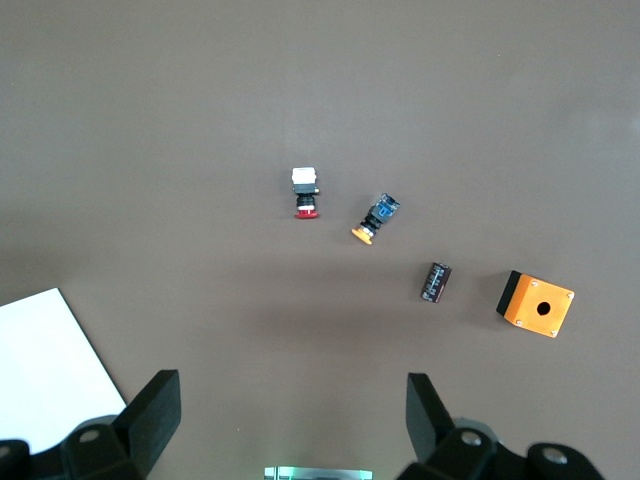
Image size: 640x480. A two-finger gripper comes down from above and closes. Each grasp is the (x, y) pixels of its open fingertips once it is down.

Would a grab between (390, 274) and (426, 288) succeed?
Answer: No

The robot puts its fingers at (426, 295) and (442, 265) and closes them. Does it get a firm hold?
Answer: No

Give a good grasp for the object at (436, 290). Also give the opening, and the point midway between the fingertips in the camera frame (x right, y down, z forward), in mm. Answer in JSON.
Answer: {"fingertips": [[421, 276], [447, 285]], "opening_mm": 47, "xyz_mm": [185, 65, 640]}

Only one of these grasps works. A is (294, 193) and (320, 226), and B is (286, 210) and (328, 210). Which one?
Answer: B

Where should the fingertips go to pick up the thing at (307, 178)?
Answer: [[289, 195], [325, 191]]

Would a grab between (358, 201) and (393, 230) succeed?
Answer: Yes

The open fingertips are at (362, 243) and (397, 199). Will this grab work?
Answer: Yes

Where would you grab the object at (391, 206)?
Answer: [[362, 208], [386, 226]]

